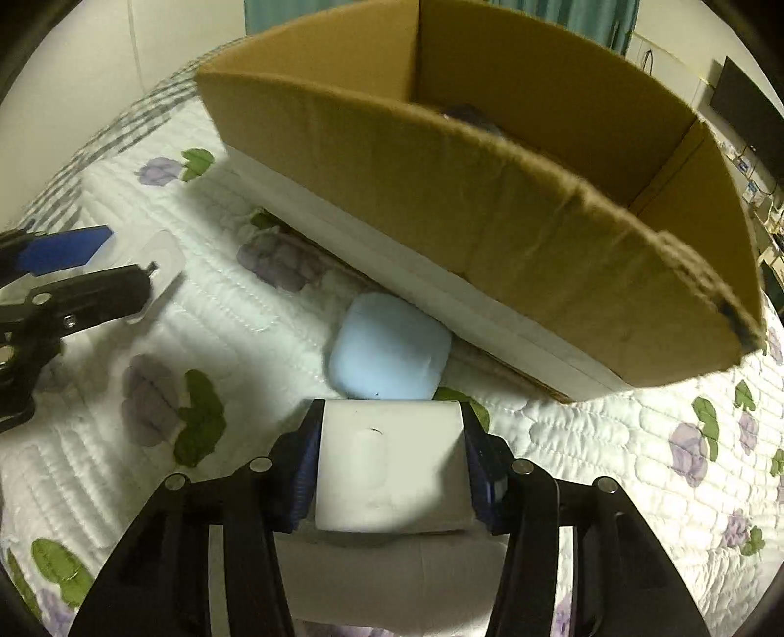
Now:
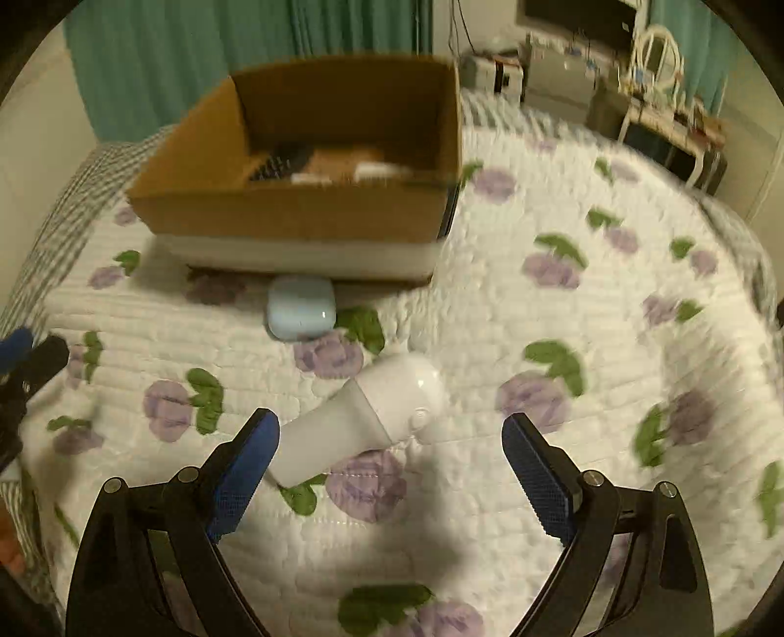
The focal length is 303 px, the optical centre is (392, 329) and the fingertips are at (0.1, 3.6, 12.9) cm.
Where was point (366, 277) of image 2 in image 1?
[506, 361]
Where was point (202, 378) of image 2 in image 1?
[202, 390]
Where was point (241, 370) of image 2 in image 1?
[255, 410]
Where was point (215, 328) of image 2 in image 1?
[251, 321]
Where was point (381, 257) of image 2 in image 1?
[552, 358]
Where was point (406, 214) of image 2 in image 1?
[654, 343]
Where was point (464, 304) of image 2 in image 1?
[601, 464]
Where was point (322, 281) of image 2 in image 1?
[439, 330]
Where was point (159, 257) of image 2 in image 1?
[233, 173]
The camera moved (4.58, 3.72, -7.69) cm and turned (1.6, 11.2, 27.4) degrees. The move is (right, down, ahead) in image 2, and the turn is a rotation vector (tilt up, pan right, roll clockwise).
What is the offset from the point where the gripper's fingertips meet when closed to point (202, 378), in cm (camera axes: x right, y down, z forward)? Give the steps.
Match in image 1: (202, 390)
Lens distortion: large, but it mostly cancels out here
Corrected for the turn = (202, 390) rotated by (-1.6, -11.2, -27.4) degrees = (170, 517)
Parallax in y = 517 - 378 = 139 px
Pixels from centre = 517 - 329 = 188 px
Depth = (focal length · move down - pixels from centre · move ahead) / parallax = (303 · 3.72 - 188 · (-7.69)) / 139 = (1127.16 - (-1445.72)) / 139 = 2572.88 / 139 = 18.5 cm
Right of the camera ≈ -13.6 cm
Down from the camera ≈ 3.5 cm
From the fingertips = (right, down, depth) - fingertips = (-13.6, 3.5, 18.5) - (0.1, 3.6, 12.9) = (-13.7, -0.1, 5.6) cm
Would the fingertips close on that exact spot? no
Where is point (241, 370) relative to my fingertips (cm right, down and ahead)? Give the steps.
Match in image 1: (255, 410)
Lens distortion: large, but it mostly cancels out here
Corrected for the turn = (255, 410) rotated by (-1.6, -11.2, -27.4) degrees = (240, 503)
Parallax in y = 503 - 370 = 133 px
Pixels from centre = 503 - 329 = 174 px
Depth = (focal length · move down - pixels from centre · move ahead) / parallax = (303 · 3.72 - 174 · (-7.69)) / 133 = (1127.16 - (-1338.06)) / 133 = 2465.22 / 133 = 18.5 cm
Right of the camera ≈ -10.1 cm
Down from the camera ≈ 2.8 cm
From the fingertips = (right, down, depth) - fingertips = (-10.1, 2.8, 18.5) - (0.1, 3.6, 12.9) = (-10.2, -0.8, 5.6) cm
Would the fingertips close on that exact spot? no
